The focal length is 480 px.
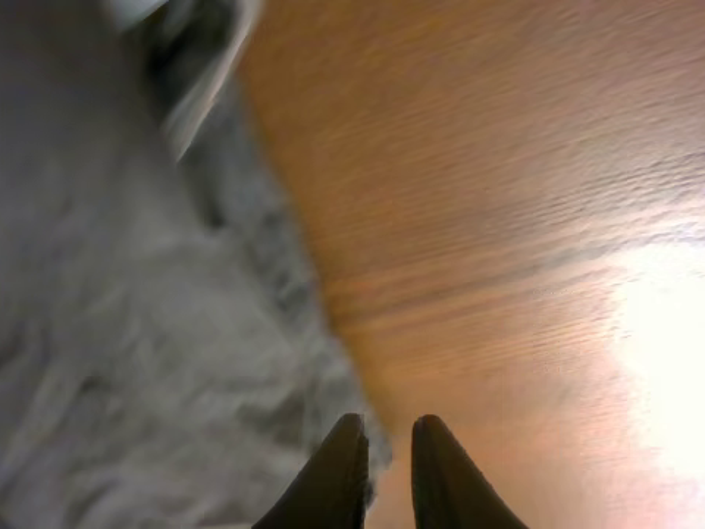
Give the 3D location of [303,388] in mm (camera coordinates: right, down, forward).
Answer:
(-22, 56, 217)

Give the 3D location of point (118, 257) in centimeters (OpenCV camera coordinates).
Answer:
(-9.3, -0.3, 19.7)

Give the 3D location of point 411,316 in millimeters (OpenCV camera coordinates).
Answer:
(25, 21, 193)

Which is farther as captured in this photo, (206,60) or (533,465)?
(533,465)

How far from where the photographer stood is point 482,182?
6.48 inches

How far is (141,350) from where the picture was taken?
0.218 m

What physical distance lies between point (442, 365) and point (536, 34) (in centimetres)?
13.0

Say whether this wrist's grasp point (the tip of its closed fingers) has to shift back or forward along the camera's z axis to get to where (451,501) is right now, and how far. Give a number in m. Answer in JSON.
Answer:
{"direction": "back", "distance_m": 0.035}

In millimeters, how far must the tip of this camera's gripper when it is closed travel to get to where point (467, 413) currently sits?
132

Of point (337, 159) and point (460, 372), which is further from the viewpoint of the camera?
point (460, 372)

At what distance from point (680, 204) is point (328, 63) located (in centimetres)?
13.1

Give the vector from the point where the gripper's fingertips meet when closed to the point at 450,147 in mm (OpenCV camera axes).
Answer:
(26, -74, 66)

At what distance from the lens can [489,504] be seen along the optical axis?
0.192ft

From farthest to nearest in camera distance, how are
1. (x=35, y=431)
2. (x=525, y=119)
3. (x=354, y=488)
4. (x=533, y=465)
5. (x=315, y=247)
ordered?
(x=35, y=431), (x=533, y=465), (x=315, y=247), (x=525, y=119), (x=354, y=488)

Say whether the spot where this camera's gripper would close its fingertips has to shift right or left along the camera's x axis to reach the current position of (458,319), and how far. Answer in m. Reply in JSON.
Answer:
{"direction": "right", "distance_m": 0.036}

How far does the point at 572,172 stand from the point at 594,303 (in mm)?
55

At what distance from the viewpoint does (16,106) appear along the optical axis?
0.173 m

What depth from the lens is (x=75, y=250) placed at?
0.198 m

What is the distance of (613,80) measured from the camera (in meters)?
0.144

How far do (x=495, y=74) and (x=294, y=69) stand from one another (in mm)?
64

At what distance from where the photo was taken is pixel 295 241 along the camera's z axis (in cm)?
18.4

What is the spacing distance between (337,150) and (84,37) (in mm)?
88

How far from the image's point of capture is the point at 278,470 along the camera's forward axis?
0.803 ft

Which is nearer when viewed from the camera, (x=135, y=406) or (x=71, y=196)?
(x=71, y=196)

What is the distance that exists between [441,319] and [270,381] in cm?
8.2

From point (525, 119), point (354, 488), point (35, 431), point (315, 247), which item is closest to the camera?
point (354, 488)

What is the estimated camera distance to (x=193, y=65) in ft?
0.519
